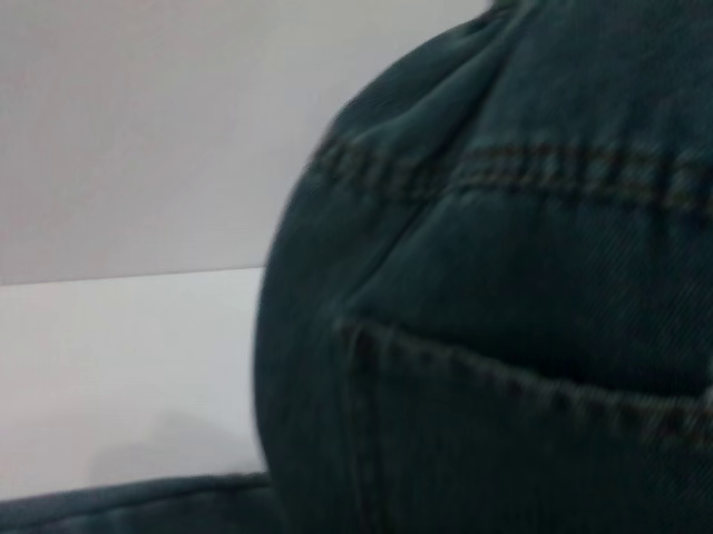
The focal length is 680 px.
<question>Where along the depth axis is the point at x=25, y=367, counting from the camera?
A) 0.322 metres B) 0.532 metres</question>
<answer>A</answer>
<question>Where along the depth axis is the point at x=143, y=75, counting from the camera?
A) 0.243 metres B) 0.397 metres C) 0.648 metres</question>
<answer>B</answer>
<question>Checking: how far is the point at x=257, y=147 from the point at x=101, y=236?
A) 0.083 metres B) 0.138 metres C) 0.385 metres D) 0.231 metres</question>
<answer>B</answer>
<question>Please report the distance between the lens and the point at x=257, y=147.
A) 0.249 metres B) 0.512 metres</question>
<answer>B</answer>
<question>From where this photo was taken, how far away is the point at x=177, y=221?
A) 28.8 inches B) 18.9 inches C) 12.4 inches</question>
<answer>B</answer>
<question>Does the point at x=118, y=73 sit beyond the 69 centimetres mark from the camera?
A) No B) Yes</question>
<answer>A</answer>
